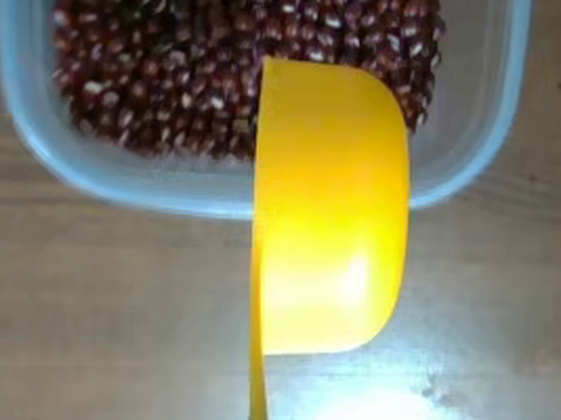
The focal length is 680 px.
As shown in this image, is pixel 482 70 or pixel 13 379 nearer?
pixel 482 70

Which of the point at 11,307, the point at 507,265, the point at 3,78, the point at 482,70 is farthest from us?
the point at 507,265

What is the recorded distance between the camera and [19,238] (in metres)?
0.278

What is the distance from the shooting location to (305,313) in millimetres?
135

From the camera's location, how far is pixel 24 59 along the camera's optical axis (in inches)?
7.83

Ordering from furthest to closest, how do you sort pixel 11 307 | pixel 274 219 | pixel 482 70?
pixel 11 307
pixel 482 70
pixel 274 219

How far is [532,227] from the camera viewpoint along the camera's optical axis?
1.044ft

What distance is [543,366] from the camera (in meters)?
0.334

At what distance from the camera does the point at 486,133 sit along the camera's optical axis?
0.224 metres

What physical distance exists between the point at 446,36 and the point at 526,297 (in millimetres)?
142

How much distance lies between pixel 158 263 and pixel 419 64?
134mm

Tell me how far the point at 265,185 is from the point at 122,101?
0.117 metres

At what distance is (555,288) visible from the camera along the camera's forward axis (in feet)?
1.073

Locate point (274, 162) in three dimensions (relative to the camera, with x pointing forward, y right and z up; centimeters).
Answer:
(13.1, -0.1, 0.9)

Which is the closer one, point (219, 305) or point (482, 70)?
point (482, 70)

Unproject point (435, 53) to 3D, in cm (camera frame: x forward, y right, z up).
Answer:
(25.1, 5.7, 5.7)

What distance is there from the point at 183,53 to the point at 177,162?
0.123 feet

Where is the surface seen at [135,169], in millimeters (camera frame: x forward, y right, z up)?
(233, -50, 14)

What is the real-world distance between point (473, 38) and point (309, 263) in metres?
0.137

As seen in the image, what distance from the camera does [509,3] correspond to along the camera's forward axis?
0.711 feet

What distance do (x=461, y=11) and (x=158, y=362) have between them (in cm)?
18.9

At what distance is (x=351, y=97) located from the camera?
0.454ft

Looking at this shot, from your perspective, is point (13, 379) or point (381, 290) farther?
point (13, 379)
